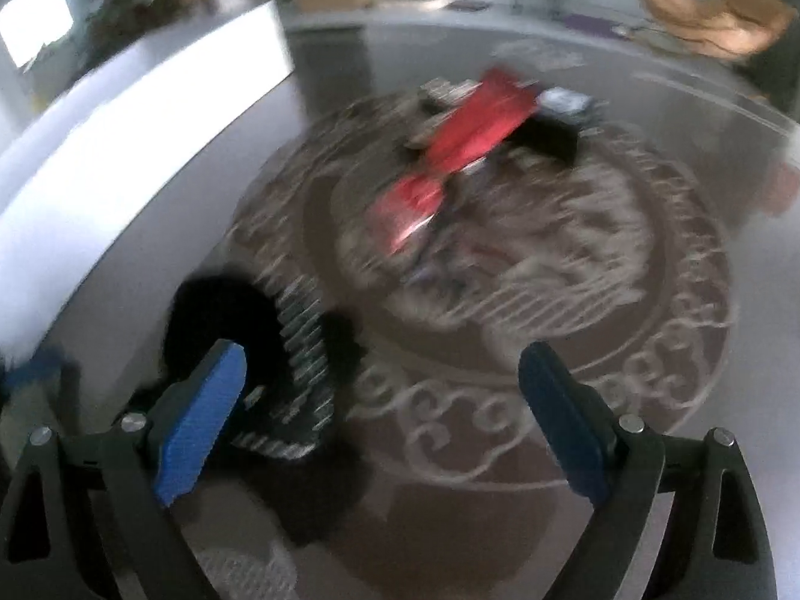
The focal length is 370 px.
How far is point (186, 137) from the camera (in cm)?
32.4
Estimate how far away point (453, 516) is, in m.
0.126
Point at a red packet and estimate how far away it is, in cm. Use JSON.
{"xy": [404, 208], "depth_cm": 21.8}
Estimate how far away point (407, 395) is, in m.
0.164
